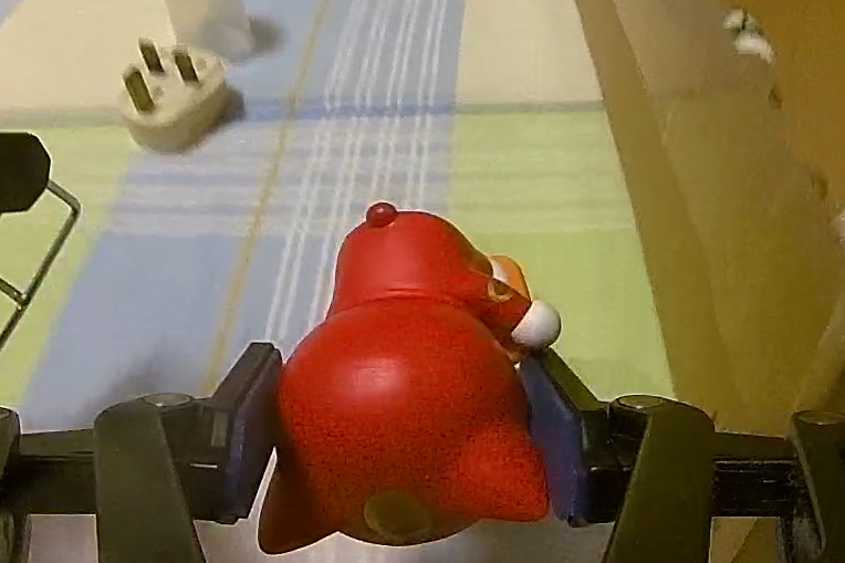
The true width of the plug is 4.9 centimeters.
